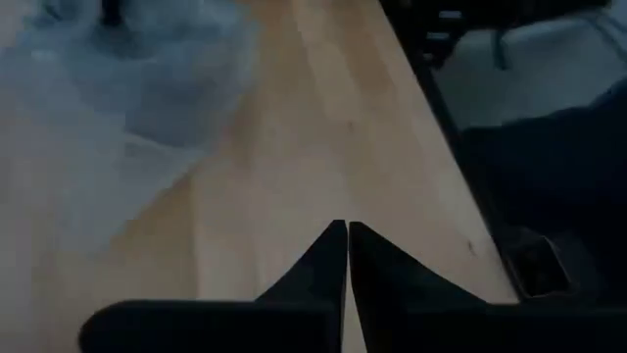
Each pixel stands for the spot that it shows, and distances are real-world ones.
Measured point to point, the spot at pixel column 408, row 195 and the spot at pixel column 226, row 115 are 0.180 m apart.
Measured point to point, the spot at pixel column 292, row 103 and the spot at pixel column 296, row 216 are 0.115 m apart.
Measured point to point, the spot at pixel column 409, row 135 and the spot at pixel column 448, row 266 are 0.129 m apart.
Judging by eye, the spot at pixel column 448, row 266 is 0.265 m from the camera.
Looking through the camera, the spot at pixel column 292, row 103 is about 0.308 m away.
